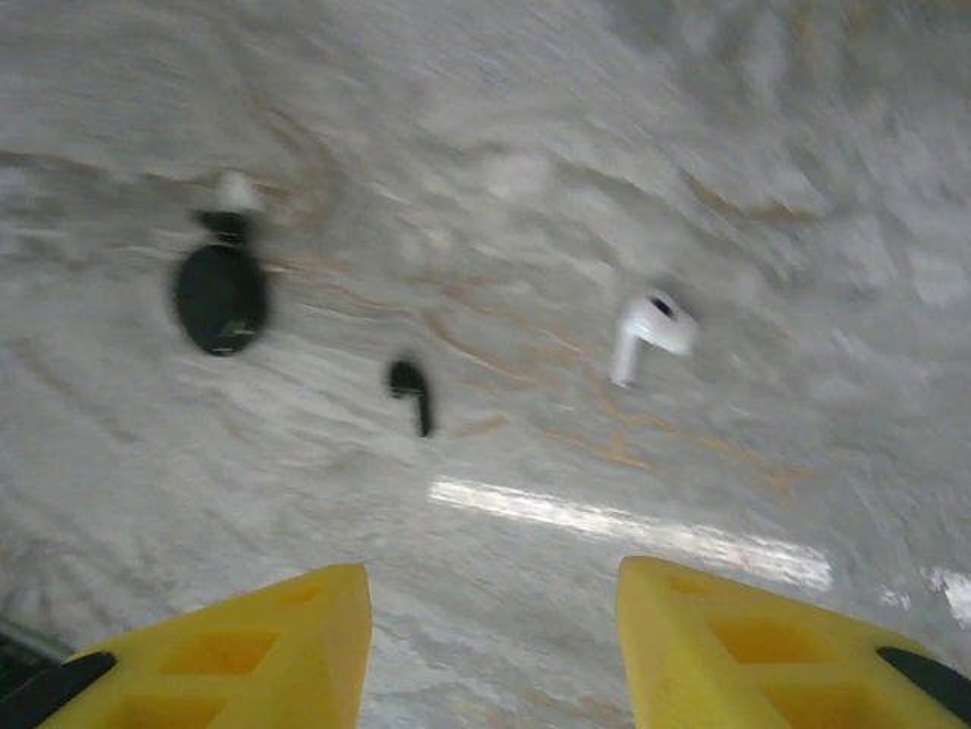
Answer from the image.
Along the gripper's own axes, the white earbud @ (653, 319) is offset from the fingertips by 5.1 centimeters right, 0.6 centimeters up and 10.5 centimeters forward.
